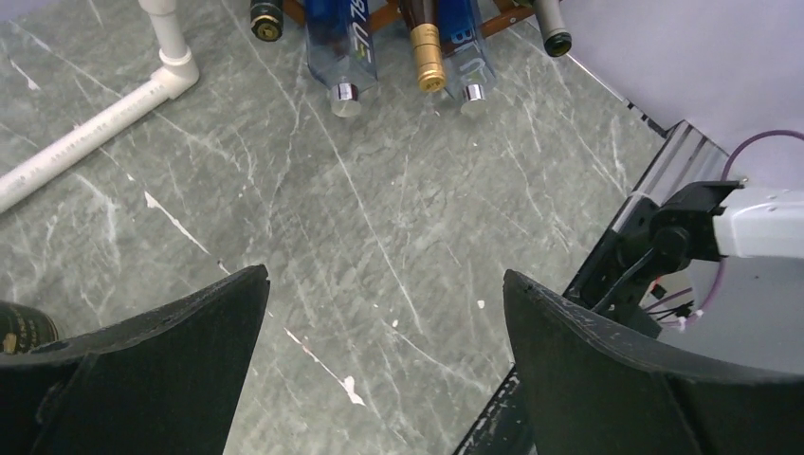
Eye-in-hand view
Input: Seen from the wrist camera, is moving the wine bottle at pixel column 470, row 70 toward the silver cap at pixel column 344, row 103 a move to the right or to the left?
Output: left
Input: what's the camera-frame offset from the silver cap at pixel column 344, row 103 to the gold-capped dark bottle at pixel column 266, row 28 (left/right, up/down, forward/back)?
Output: left by 0.061m, up by 0.046m and back by 0.075m
Input: Moving 0.2m along the pointing direction, do the gripper's fingertips overshoot the wine bottle at pixel column 470, row 70?
Output: no
